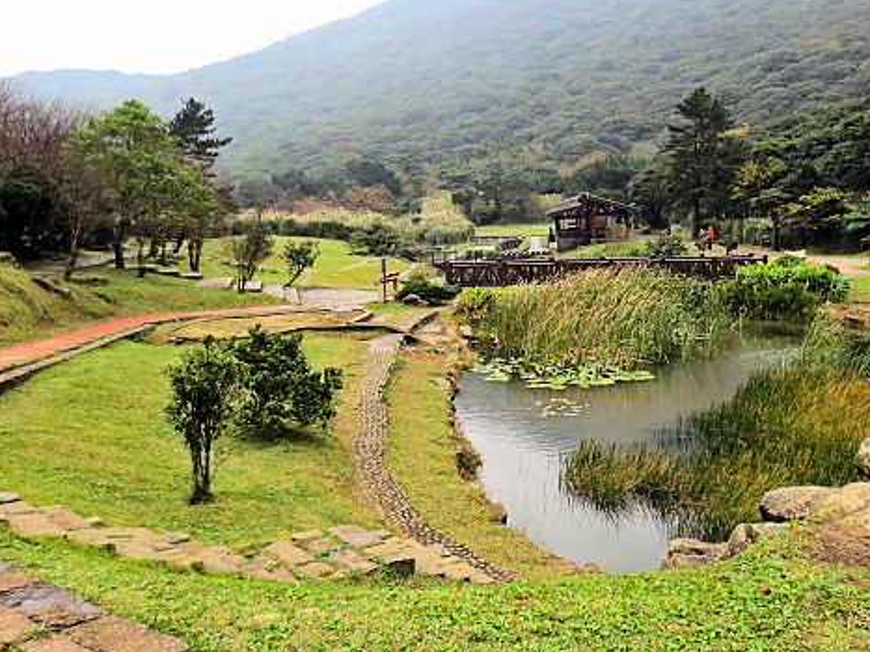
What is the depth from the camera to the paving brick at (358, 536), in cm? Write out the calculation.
Edge pixels: (329, 528), (378, 543)
Actual size parallel to the image plane ≈ 39.1 cm
Size in the image = √((378 - 329)² + (543 - 528)²) = 51 px
Focal length ≈ 690 px
Depth = focal length · actual size / size in the image = 690 · 39.1 / 51 = 529.0 cm
